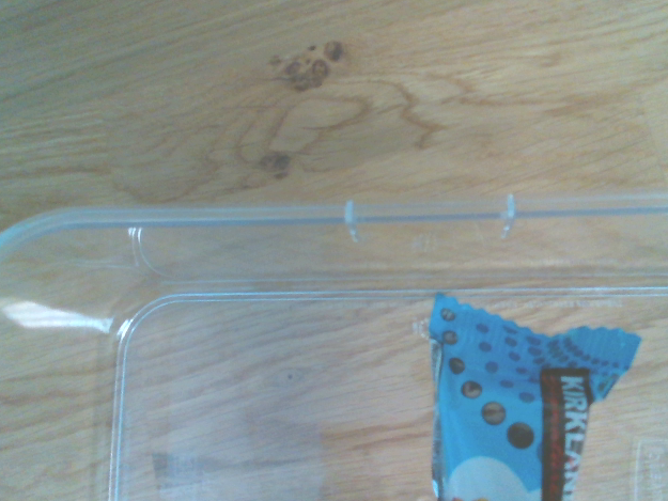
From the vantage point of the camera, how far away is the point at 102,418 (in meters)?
0.244

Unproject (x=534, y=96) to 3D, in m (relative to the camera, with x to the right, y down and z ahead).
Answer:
(0.075, -0.057, 0.241)

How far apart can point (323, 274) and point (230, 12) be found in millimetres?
112

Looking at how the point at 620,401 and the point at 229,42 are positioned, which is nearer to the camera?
the point at 620,401

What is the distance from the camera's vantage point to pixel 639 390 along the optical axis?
0.728 ft

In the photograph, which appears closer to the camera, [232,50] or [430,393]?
[430,393]

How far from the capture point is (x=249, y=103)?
0.834ft

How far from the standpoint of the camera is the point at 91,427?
24.4 cm

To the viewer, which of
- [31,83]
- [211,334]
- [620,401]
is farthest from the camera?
[31,83]

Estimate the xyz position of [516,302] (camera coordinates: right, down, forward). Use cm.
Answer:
(6.5, 1.9, 23.1)

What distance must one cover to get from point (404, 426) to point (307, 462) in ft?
0.120

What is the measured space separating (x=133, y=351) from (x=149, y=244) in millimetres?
41

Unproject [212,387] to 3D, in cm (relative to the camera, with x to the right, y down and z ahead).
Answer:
(-4.5, 5.0, 24.0)

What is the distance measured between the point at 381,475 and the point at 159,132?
15.4 centimetres

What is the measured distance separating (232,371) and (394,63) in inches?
5.19

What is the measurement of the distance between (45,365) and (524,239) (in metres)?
0.185

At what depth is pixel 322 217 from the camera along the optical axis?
0.171 meters

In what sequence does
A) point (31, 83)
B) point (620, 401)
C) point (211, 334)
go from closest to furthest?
point (620, 401)
point (211, 334)
point (31, 83)

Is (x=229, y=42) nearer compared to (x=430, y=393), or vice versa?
(x=430, y=393)

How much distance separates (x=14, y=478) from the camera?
245 mm

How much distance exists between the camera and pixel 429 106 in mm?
245

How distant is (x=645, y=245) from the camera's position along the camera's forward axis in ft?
0.750

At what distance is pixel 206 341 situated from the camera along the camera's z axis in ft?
0.796
